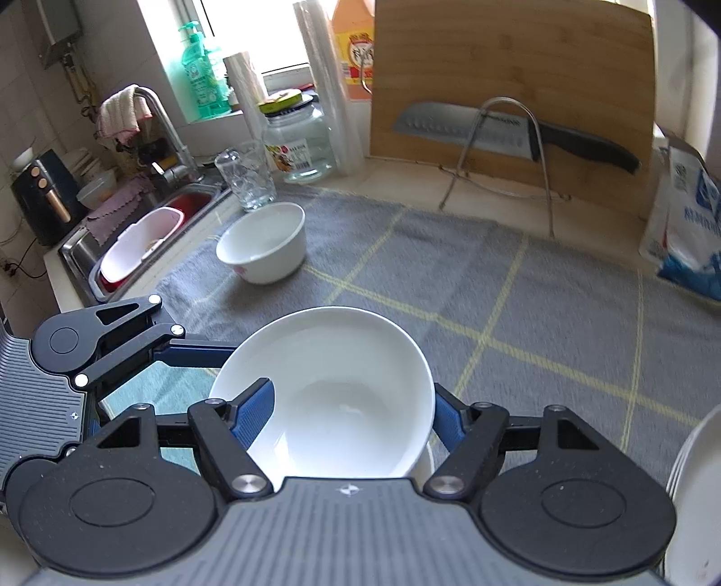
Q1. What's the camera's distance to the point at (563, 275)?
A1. It's roughly 11.5 inches from the lens.

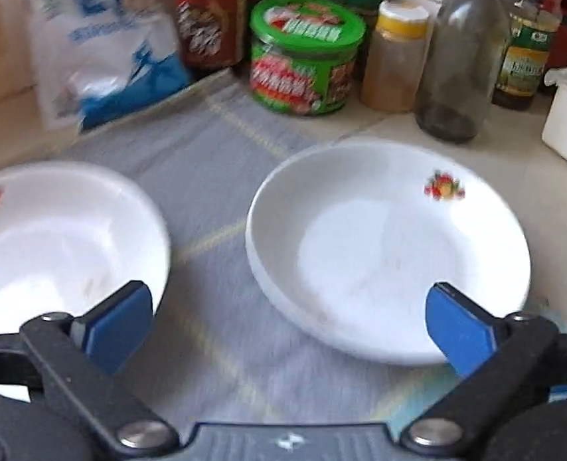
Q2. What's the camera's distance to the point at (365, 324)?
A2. It's roughly 11.2 inches from the lens.

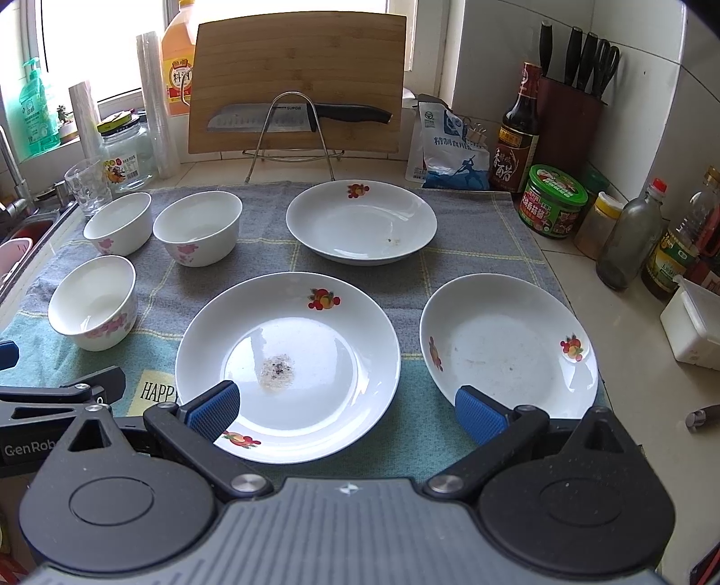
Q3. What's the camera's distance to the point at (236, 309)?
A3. It's roughly 11.9 inches from the lens.

